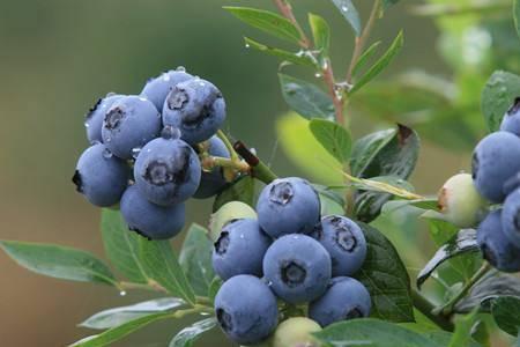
Depth-wise, which is further back, the unripe green berry at (461, 201) or the green leaf at (131, 312)? Answer: The green leaf.
Would you say the blueberry cluster at (154, 152) or pixel (398, 169) is farther from the camera? Answer: Pixel (398, 169).
Let me know the depth of the ripe blue blueberry at (166, 170). Roughly is fine. Answer: 34 centimetres.
Along the optical axis, what's the offset from pixel (148, 154) to pixel (126, 253)? Roughly is fine. Answer: 9 centimetres.
Along the viewing direction, how far away is pixel (494, 21)? Roughly is fine. Answer: 53 centimetres.
